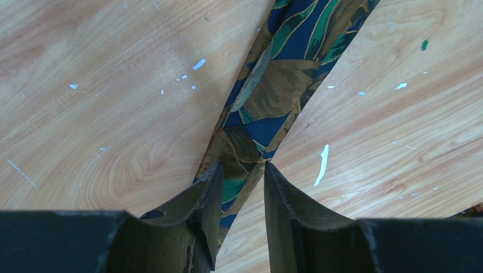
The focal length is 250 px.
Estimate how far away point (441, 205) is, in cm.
20.2
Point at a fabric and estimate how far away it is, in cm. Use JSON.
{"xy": [311, 28], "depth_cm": 12.1}
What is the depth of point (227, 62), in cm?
13.8
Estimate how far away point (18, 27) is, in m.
0.121
